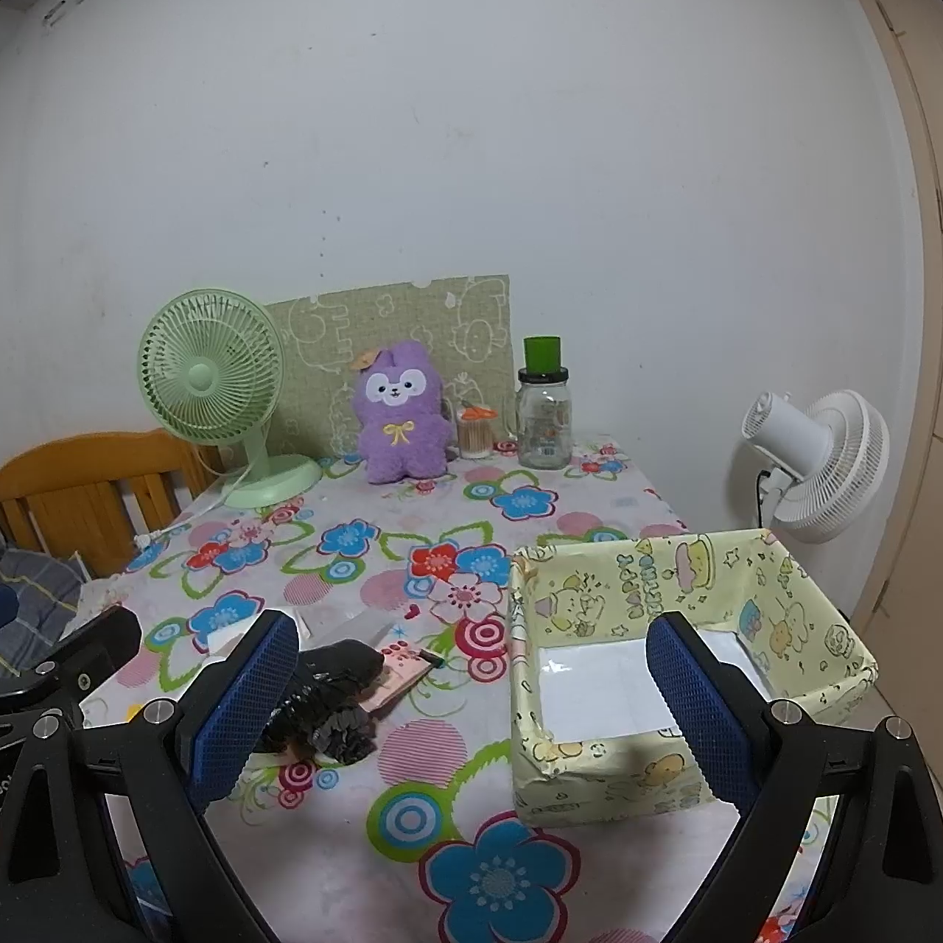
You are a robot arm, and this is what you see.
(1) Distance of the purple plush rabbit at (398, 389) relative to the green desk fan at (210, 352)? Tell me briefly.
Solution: Approximately 0.282 m.
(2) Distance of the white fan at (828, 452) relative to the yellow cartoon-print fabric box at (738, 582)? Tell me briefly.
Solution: Approximately 0.519 m.
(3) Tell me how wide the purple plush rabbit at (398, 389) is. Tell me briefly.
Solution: About 0.128 m.
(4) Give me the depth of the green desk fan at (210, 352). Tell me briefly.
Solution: About 0.492 m.
